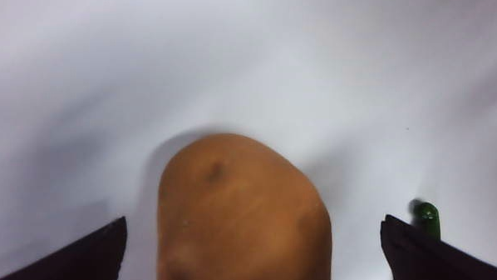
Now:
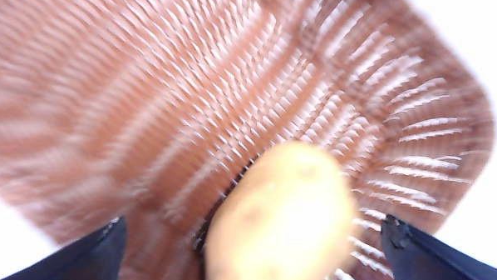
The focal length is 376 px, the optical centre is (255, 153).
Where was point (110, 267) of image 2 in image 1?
on the gripper
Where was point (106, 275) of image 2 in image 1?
on the gripper
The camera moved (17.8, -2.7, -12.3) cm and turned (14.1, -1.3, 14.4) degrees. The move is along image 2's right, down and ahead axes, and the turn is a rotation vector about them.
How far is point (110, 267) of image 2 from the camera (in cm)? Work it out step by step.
Match in image 1: it moves with the camera, so can't triangulate
Estimated depth ≈ 9.4 cm
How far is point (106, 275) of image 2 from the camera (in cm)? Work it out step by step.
Match in image 1: it moves with the camera, so can't triangulate
Estimated depth ≈ 9.0 cm
